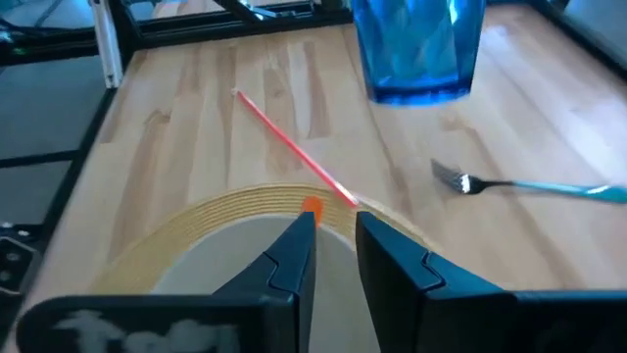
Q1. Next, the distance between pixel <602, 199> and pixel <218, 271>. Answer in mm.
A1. 383 millimeters

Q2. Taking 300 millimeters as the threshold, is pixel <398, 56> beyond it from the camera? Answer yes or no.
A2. No

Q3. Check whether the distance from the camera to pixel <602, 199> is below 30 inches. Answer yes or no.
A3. Yes

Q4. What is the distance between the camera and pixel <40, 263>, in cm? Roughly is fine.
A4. 31 centimeters

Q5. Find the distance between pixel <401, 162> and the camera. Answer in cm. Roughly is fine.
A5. 37 centimeters

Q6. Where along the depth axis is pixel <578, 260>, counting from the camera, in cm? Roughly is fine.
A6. 29 centimeters

